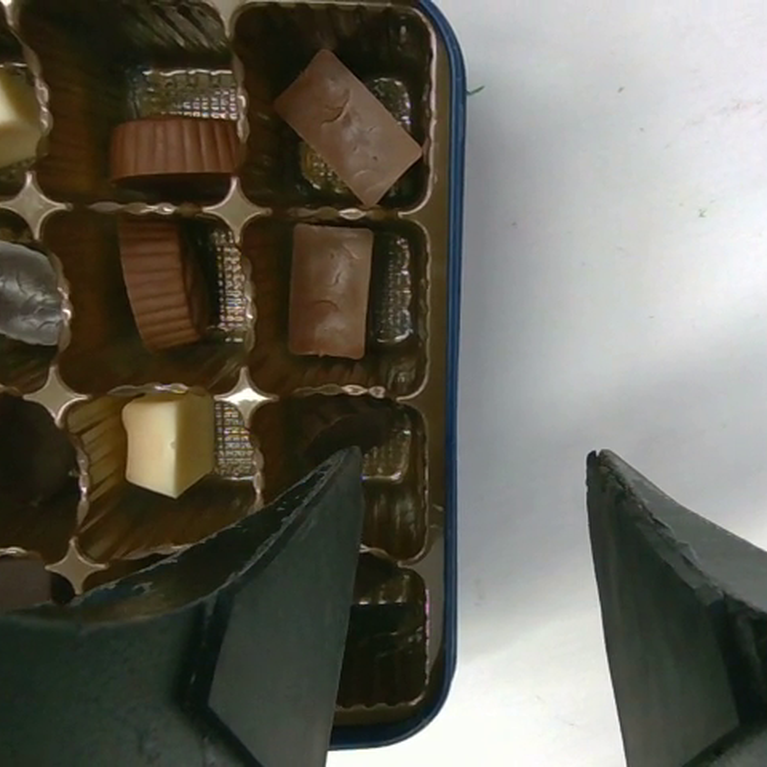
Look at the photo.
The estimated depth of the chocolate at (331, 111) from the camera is 0.168 metres.
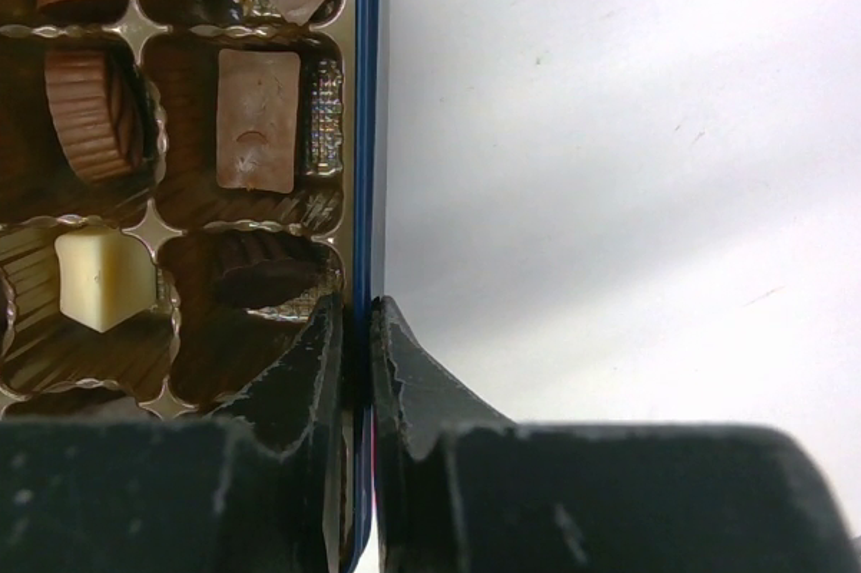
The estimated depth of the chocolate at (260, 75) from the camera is 0.161 metres.
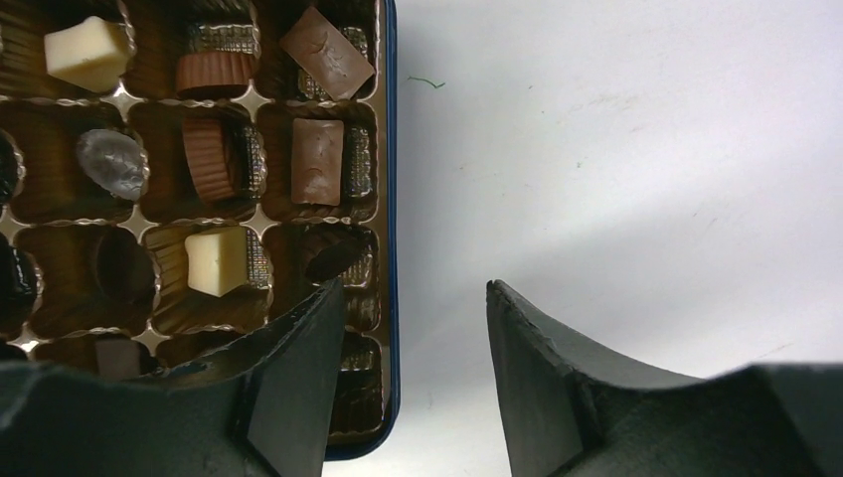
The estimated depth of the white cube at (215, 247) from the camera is 0.178 metres.
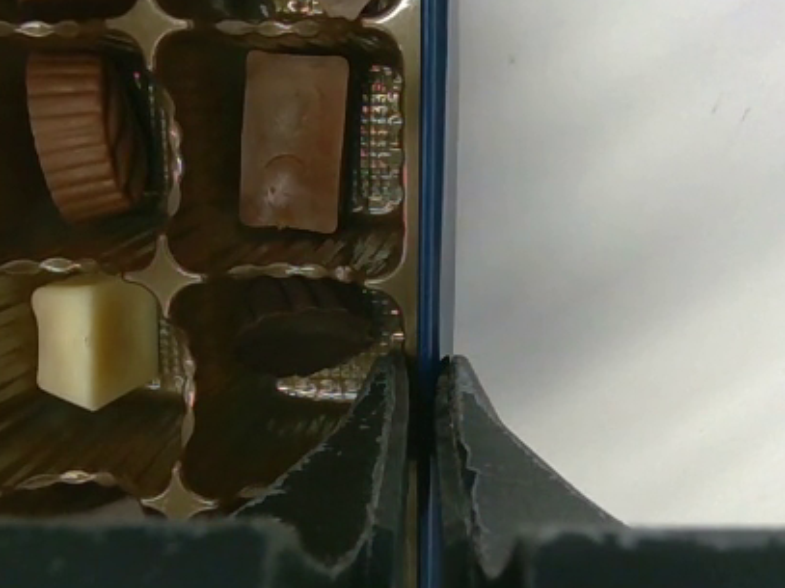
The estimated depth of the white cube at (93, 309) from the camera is 0.173 metres.
